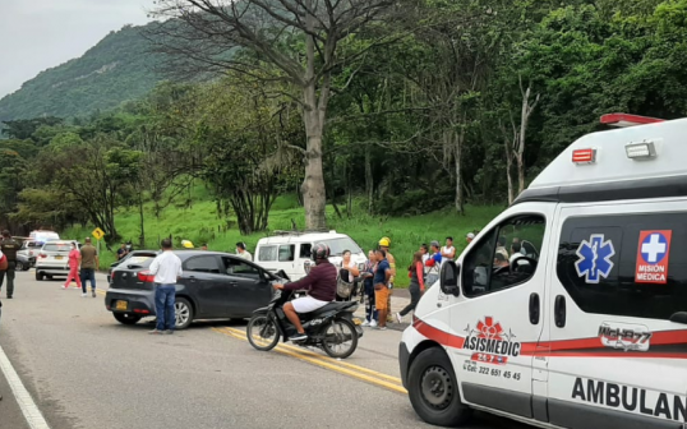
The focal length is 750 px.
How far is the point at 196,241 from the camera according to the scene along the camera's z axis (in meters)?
47.2

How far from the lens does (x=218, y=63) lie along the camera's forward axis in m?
27.8

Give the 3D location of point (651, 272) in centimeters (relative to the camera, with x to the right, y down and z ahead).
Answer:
(209, 40, 513)

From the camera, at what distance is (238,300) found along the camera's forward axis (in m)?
15.3

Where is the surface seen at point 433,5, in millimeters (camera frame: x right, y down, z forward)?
(3840, -8938, 32524)

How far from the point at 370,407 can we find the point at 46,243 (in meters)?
28.5

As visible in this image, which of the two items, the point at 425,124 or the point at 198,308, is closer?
the point at 198,308

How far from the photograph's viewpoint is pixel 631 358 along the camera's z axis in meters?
5.18

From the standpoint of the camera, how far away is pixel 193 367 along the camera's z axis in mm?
10107

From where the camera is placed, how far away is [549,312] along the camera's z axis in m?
5.83

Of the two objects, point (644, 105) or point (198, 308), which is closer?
point (198, 308)

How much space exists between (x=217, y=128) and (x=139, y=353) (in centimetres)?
3087

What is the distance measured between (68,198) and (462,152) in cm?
3188

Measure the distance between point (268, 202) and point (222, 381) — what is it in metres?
36.3

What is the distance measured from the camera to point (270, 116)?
3953cm

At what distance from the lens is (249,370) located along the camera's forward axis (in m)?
9.88

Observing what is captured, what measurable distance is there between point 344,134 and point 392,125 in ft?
9.82

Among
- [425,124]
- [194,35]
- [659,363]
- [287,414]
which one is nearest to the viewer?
[659,363]

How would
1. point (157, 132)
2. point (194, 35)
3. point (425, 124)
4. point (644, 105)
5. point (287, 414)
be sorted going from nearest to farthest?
point (287, 414) < point (194, 35) < point (644, 105) < point (425, 124) < point (157, 132)

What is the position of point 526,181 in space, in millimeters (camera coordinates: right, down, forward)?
(11139, -1966, 45985)

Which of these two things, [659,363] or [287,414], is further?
[287,414]

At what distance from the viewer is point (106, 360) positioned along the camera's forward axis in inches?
415

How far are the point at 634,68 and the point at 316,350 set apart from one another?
2461 cm
